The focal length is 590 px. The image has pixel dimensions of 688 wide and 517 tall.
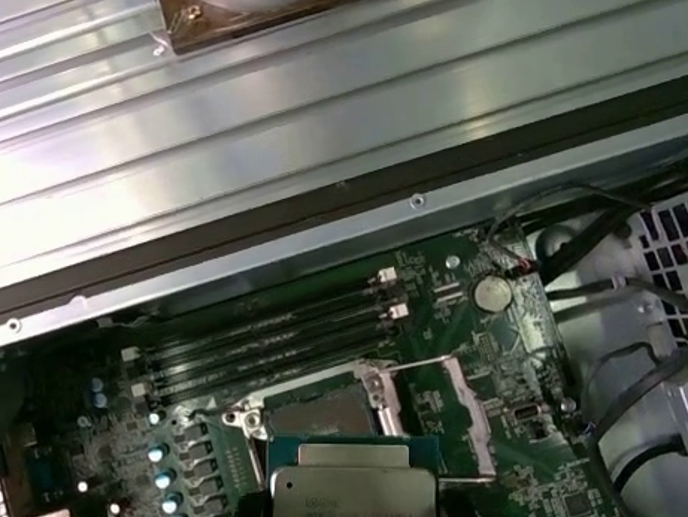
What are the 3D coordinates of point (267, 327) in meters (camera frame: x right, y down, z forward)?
(-0.043, 0.039, 0.332)

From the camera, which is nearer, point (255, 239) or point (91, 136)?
point (255, 239)

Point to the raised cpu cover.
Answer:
(446, 402)

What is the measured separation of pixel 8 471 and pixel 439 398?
23.4 centimetres

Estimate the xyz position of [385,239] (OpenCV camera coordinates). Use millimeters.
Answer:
(21, -9, 312)

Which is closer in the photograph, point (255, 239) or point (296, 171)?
point (255, 239)

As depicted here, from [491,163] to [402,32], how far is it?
0.219 metres

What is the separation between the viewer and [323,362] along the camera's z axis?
1.086ft

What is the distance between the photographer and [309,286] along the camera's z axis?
33.6 cm

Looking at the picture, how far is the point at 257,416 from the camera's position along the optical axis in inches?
12.63

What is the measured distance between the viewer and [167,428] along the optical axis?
0.324 m

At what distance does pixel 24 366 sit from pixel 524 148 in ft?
0.837

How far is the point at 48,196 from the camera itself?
36.2 cm

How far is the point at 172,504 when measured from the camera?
1.033ft

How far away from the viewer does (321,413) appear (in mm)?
325

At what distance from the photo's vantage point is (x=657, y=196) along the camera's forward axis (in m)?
0.331

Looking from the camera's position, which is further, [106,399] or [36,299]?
[106,399]

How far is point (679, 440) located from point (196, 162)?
326 mm
